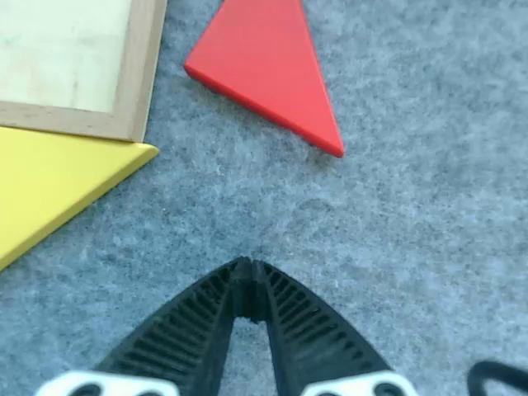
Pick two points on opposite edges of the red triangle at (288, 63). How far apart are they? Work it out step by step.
True size: about 3.6 cm
Edge pixels: (260, 115), (308, 27)
Apparent size = sqrt((308 - 260)^2 + (115 - 27)^2) = 100 px
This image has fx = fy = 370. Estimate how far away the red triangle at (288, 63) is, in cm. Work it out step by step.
Distance = focal length * true size / apparent size = 370 * 3.6 / 100 = 13.3 cm
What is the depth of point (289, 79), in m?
0.134
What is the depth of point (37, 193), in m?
0.132
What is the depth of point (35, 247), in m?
0.139
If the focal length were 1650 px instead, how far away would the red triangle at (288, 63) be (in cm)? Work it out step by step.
Distance = focal length * true size / apparent size = 1650 * 3.6 / 100 = 59.4 cm
